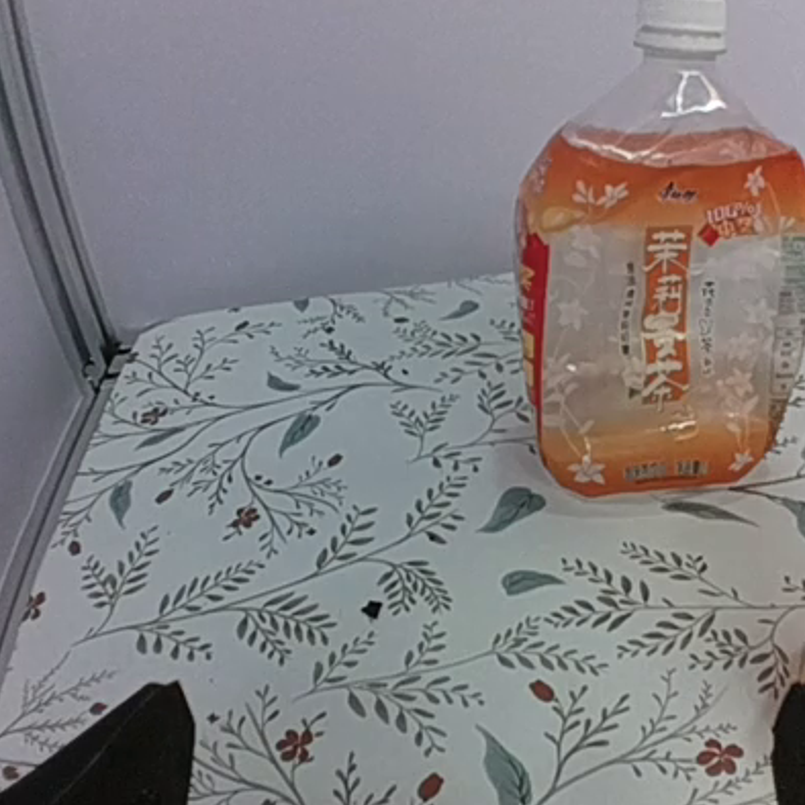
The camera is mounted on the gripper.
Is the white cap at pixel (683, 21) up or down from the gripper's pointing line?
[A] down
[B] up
B
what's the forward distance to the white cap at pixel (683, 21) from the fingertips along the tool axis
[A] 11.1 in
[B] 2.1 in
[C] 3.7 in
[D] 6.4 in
D
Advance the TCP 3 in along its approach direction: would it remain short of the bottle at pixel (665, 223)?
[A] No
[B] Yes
B
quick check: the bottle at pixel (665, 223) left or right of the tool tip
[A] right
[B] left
A
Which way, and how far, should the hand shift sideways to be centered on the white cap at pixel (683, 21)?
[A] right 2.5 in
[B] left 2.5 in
A
